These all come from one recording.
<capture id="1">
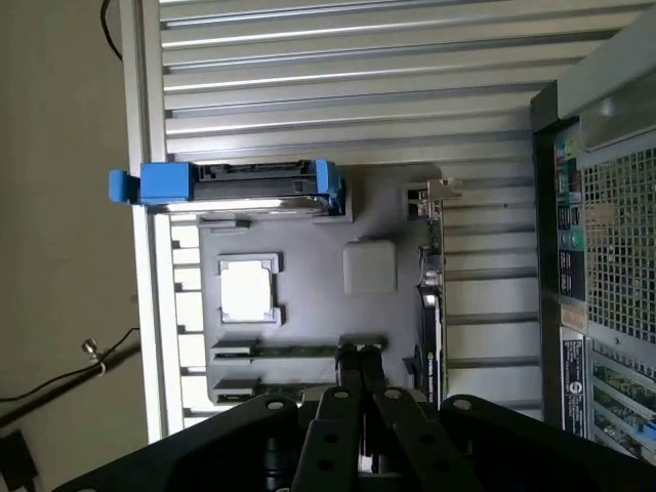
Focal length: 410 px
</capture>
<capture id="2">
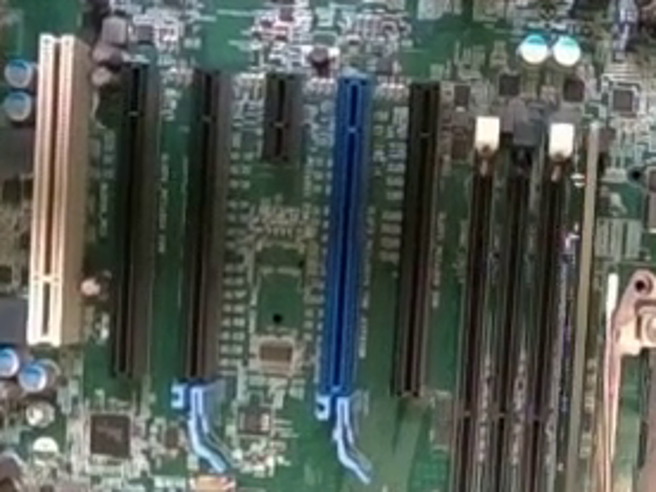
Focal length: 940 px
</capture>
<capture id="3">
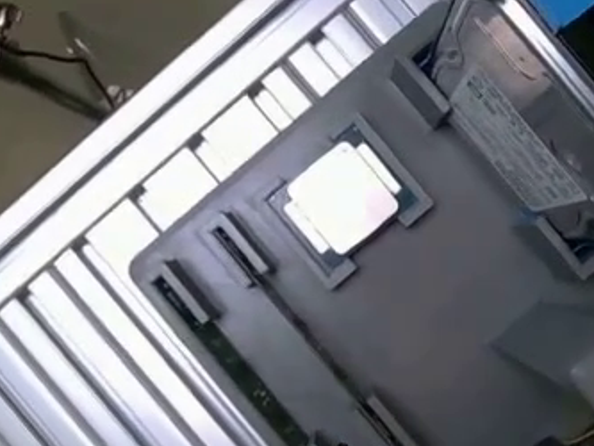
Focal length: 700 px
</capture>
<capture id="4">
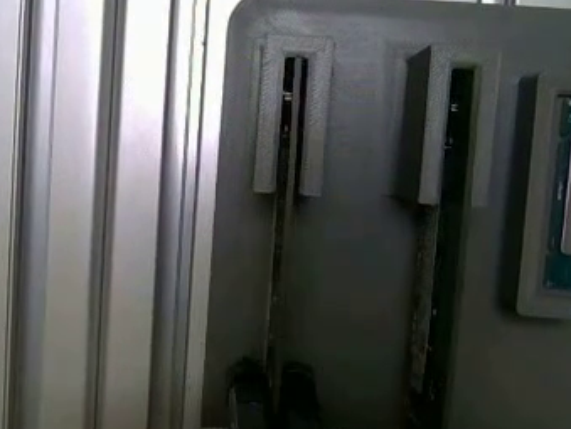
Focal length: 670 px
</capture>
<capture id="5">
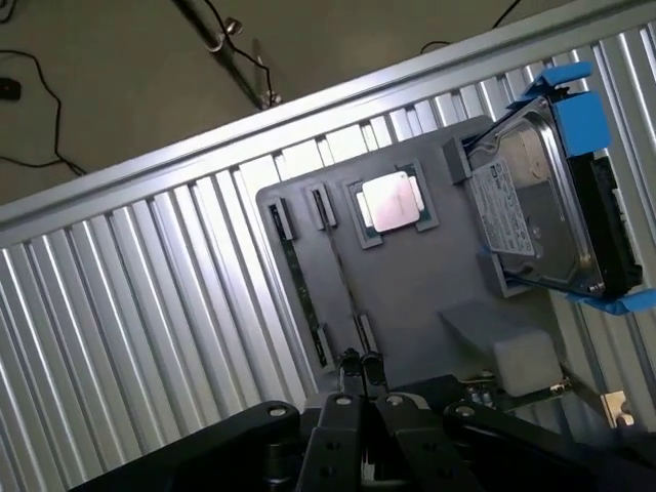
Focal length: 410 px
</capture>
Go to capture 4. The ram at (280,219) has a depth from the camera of sixteen centimetres.
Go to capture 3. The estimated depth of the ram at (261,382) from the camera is thirty-four centimetres.
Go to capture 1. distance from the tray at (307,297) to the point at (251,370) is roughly eight centimetres
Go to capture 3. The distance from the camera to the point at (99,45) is one hundred twenty-five centimetres.
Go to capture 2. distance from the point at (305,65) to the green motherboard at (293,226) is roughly five centimetres
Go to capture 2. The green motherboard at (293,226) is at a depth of twenty-eight centimetres.
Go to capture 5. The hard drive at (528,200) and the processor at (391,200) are twelve centimetres apart.
